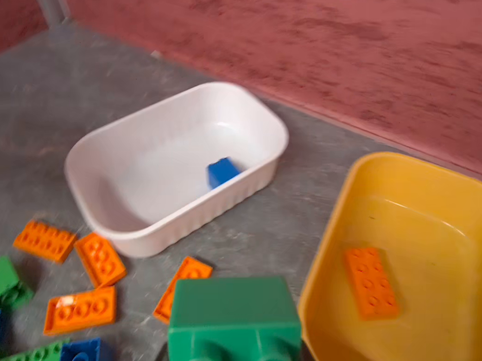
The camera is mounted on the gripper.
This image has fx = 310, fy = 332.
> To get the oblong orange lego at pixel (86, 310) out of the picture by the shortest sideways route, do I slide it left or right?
left
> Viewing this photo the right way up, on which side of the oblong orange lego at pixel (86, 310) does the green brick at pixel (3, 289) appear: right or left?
left
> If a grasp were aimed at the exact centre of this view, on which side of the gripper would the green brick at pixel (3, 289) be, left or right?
left
